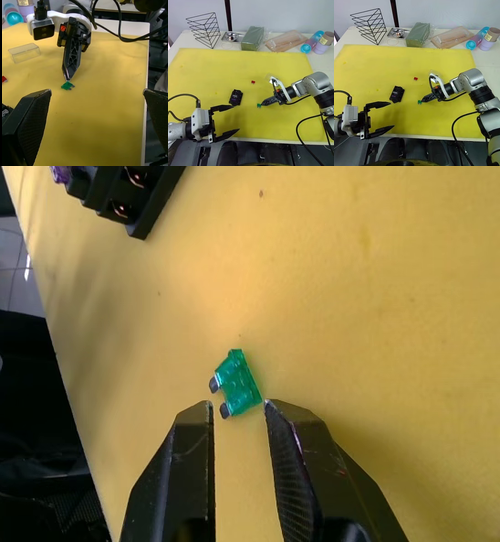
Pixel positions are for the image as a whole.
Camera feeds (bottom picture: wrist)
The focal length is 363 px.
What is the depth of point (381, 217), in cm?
8.0
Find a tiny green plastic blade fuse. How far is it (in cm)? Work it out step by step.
Location: (238, 384)
Edges: (222, 361), (244, 412)
Apparent size = sqrt((244 - 222)^2 + (412 - 361)^2) = 56 px
Actual size: about 1.8 cm
Depth = focal length * actual size / apparent size = 363 * 1.8 / 56 = 11.7 cm
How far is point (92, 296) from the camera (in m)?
0.214
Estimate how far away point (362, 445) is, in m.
0.084
